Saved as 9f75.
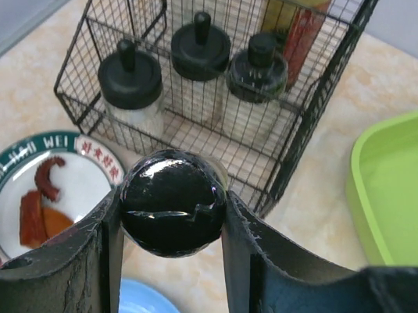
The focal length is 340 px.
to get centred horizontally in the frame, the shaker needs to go right.
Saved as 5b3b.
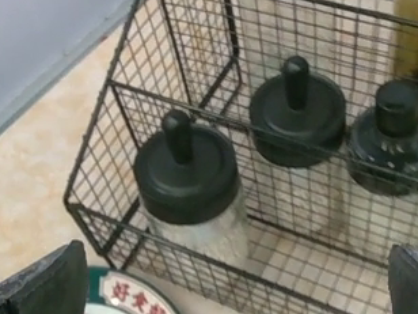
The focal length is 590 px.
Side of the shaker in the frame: right.
